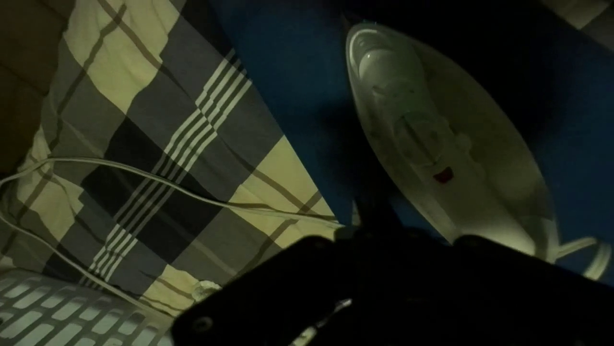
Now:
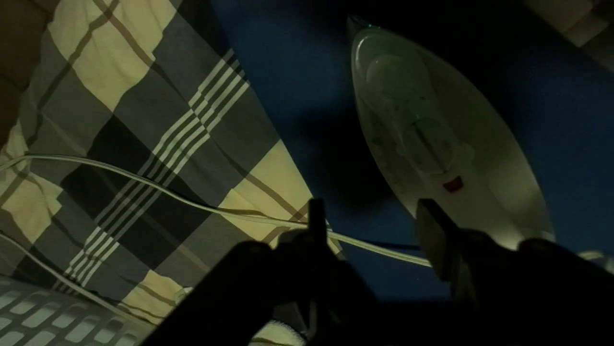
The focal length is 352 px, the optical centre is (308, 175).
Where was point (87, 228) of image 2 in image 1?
[107, 225]
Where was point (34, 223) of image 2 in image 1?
[60, 222]
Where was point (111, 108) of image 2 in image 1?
[124, 111]
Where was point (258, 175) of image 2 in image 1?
[264, 170]
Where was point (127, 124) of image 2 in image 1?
[139, 125]
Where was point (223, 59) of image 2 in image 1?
[226, 59]
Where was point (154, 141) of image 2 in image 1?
[165, 140]
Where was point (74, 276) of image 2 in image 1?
[97, 271]
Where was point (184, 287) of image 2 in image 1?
[200, 280]
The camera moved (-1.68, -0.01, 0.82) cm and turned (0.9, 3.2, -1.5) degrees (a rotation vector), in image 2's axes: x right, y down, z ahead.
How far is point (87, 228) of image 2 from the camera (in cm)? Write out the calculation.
Match in image 1: (107, 225)
Lens distortion: small
With the camera's turn undone = (107, 225) rotated by (-0.9, -3.2, 1.5) degrees = (78, 227)
Disparity in x = 78 - 87 = -9 px, too small to triangulate
Depth by eye ≈ 47.6 cm
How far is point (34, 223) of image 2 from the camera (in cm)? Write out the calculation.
Match in image 1: (60, 222)
Lens distortion: small
With the camera's turn undone = (60, 222) rotated by (-0.9, -3.2, 1.5) degrees = (27, 223)
Disparity in x = 27 - 34 = -7 px, too small to triangulate
Depth by eye ≈ 51.3 cm
